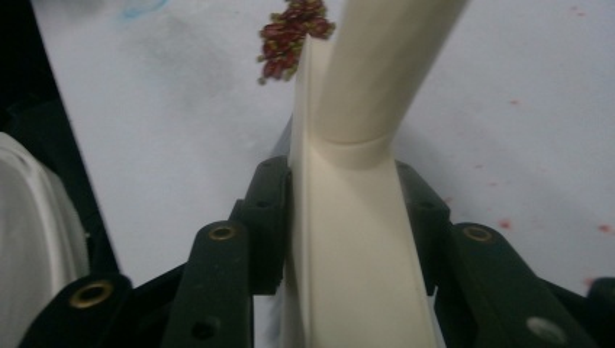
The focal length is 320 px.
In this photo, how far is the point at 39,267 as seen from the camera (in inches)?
9.47

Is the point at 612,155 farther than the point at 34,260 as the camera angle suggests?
No

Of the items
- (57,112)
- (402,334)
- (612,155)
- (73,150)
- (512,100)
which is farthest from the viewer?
(57,112)

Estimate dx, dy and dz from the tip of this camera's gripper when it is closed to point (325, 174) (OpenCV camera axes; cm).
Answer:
(-0.4, -0.8, -2.5)

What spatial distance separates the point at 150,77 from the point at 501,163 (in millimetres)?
251

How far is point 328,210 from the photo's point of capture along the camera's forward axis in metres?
0.079

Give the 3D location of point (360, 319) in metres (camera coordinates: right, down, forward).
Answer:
(0.011, 0.028, 0.061)

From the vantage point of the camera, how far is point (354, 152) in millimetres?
89

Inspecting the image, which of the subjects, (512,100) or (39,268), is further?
(39,268)

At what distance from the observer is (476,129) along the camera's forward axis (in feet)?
0.562

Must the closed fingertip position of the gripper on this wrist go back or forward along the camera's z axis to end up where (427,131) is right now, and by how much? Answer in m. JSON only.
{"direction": "forward", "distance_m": 0.065}

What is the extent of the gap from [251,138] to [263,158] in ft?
0.060

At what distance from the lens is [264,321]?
0.146 metres

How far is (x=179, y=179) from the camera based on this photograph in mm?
198

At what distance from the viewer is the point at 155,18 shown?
11.20 inches

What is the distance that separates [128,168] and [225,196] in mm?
79

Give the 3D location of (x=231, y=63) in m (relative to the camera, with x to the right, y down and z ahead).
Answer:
(-0.056, -0.084, 0.236)

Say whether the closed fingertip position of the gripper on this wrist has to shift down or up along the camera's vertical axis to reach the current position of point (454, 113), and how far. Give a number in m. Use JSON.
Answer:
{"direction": "up", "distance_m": 0.043}

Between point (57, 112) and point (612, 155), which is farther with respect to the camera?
point (57, 112)

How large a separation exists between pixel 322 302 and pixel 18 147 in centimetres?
38.6

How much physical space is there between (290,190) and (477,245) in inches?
1.96

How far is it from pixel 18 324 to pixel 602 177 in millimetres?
352

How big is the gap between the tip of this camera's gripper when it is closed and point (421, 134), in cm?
9.1

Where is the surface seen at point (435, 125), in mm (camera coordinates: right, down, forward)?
(73, -28, 177)

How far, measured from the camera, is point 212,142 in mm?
206

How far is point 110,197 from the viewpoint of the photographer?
0.668 feet

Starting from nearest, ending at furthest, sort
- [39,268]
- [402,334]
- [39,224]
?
[402,334], [39,268], [39,224]
